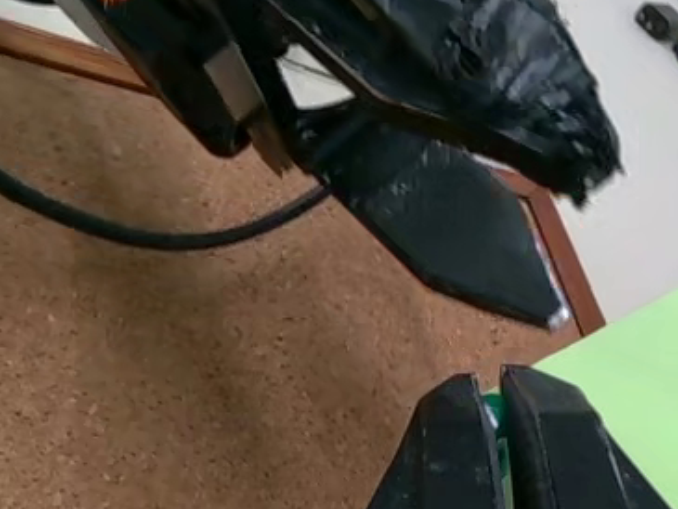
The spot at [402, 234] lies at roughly 14.9 centimetres from the camera.
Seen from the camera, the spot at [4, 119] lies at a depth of 25.7 centimetres.
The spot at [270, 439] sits 20.8 centimetres from the camera.
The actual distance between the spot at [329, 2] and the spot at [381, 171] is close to 5.1 centimetres.
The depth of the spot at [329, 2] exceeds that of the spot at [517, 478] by 3.2 centimetres.
